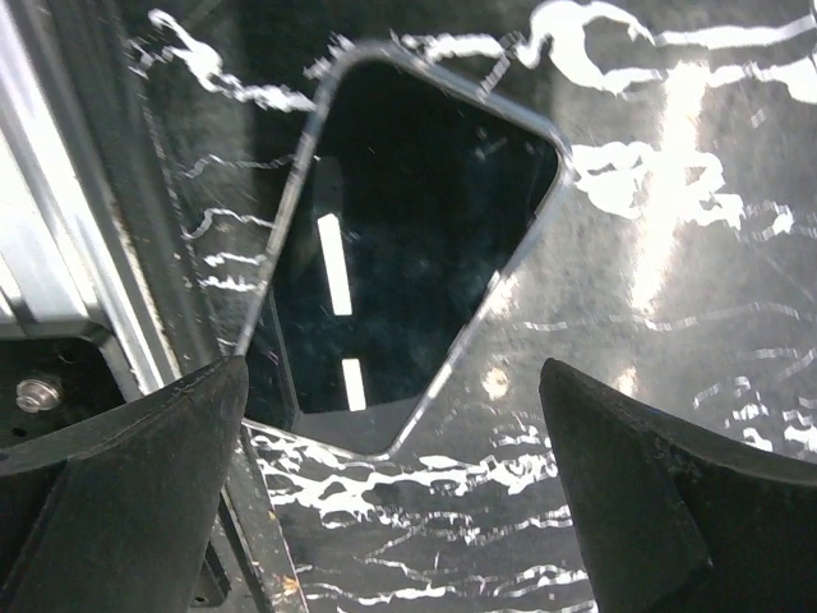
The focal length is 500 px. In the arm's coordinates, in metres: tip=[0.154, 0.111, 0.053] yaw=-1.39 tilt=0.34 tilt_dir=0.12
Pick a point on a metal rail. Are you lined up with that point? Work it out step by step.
Metal rail: pixel (51, 256)
Spot straight below the gripper: (391, 304)
Offset right in the image ≈ -0.122 m
Offset up in the image ≈ 0.017 m
Image right, in the arm's axes = (cos(yaw), sin(yaw)) = (cos(-1.39), sin(-1.39)) = (0.180, -0.984)
Image up, in the arm's axes = (-sin(yaw), cos(yaw)) = (0.984, 0.180)
Move = offset right · image right + offset up · image up = -0.122 · (0.180, -0.984) + 0.017 · (0.984, 0.180) = (-0.005, 0.123) m
New position = tip + move = (0.154, 0.111) + (-0.005, 0.123) = (0.149, 0.234) m
Length of the move = √((-0.005)² + 0.123²) = 0.123 m
Lined up (within 0.02 m)? 0.123 ≥ 0.02, so no
